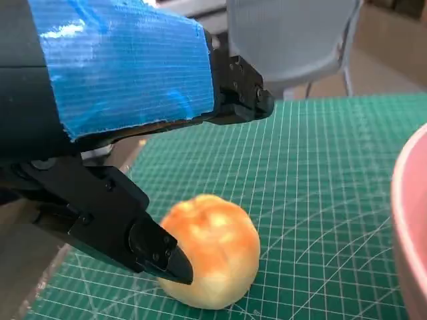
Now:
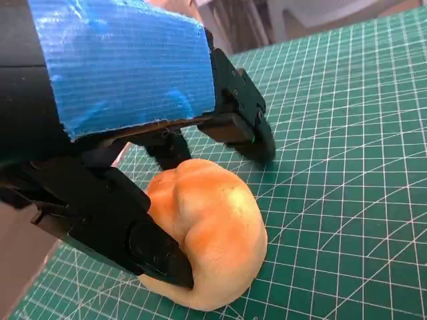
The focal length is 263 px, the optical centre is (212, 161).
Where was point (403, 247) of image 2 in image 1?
[346, 259]
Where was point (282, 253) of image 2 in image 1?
[270, 265]
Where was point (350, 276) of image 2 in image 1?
[316, 279]
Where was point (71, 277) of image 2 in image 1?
[80, 291]
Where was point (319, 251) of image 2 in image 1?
[295, 263]
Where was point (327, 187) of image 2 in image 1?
[297, 219]
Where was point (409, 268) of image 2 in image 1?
[350, 272]
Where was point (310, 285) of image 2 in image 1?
[291, 286]
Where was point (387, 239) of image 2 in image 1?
[337, 255]
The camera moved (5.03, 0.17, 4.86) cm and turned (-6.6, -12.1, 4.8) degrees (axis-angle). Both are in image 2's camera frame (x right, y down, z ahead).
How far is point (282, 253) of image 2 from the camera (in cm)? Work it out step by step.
In image 1: (270, 265)
Lens distortion: small
Without the rotation = (270, 265) rotated by (6.6, 12.1, -4.8) degrees = (336, 230)
Parallax in x = 336 - 282 = 54 px
Pixels from centre = 336 - 212 = 124 px
Depth = (focal length * move right - pixels from centre * move ahead) / parallax = (263 * 5.03 - 124 * 4.86) / 54 = (1322.89 - 602.64) / 54 = 720.25 / 54 = 13.3 cm
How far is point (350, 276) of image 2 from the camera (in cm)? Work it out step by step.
In image 1: (316, 279)
Lens distortion: small
Without the rotation = (316, 279) rotated by (6.6, 12.1, -4.8) degrees = (390, 244)
Parallax in x = 390 - 350 = 40 px
Pixels from centre = 390 - 212 = 178 px
Depth = (focal length * move right - pixels from centre * move ahead) / parallax = (263 * 5.03 - 178 * 4.86) / 40 = (1322.89 - 865.08) / 40 = 457.81 / 40 = 11.4 cm
